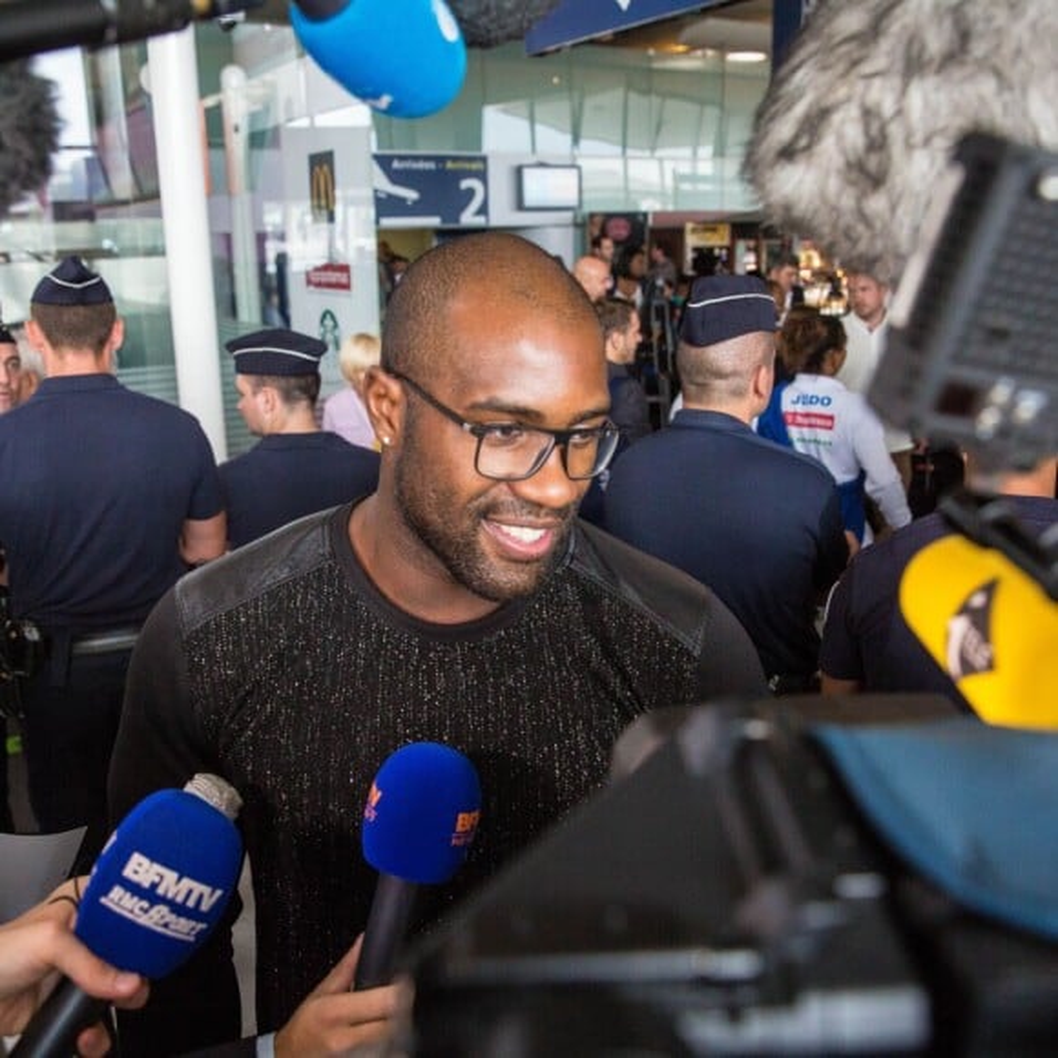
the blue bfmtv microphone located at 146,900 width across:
0.08m.
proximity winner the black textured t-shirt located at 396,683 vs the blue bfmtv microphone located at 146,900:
The blue bfmtv microphone.
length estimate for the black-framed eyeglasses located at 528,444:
0.18m.
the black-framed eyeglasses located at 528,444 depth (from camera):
1.27m.
